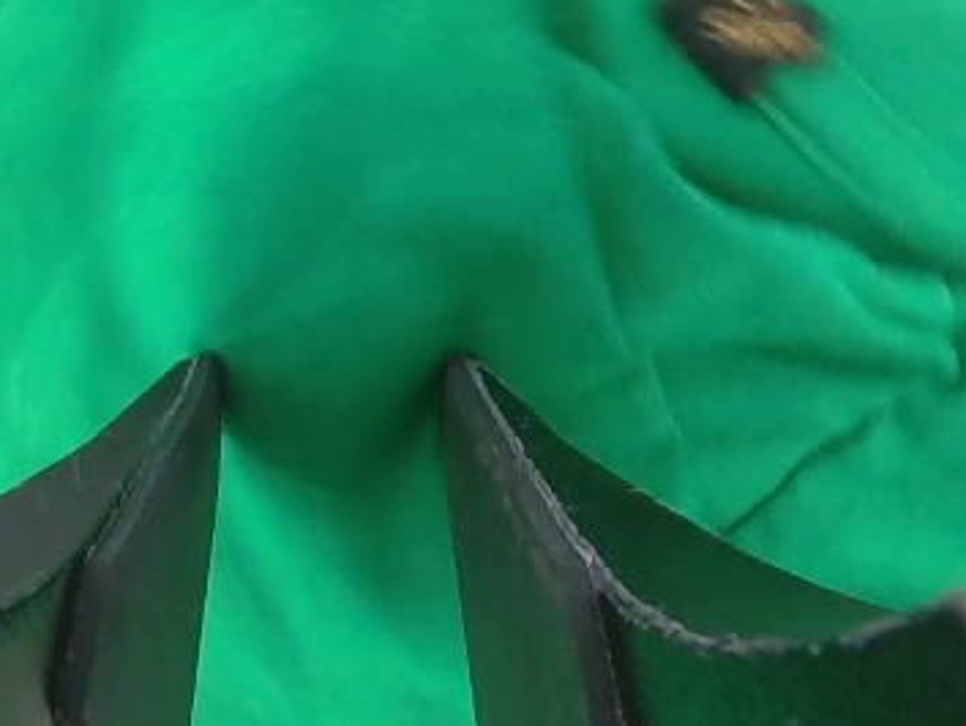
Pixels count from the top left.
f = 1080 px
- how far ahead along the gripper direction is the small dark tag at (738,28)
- approx. 2.1 cm
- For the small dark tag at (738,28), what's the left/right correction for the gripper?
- 4.9 cm right
